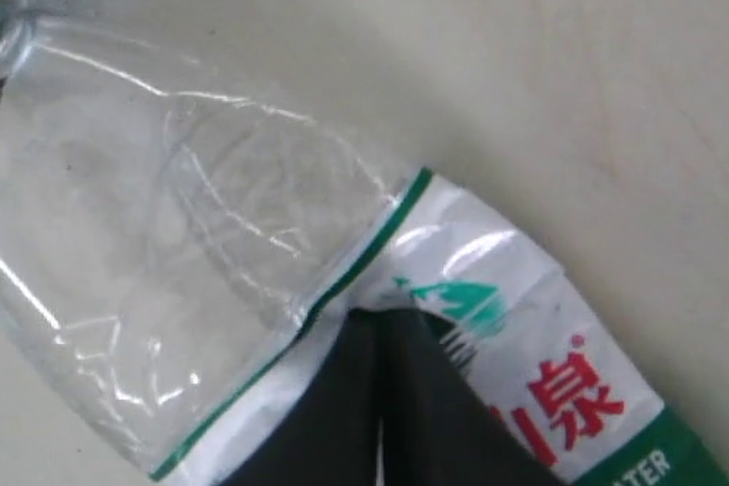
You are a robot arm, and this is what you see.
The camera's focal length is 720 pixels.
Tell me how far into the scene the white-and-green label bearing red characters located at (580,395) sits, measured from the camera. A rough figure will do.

About 10 centimetres.

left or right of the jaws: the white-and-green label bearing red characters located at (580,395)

Right.

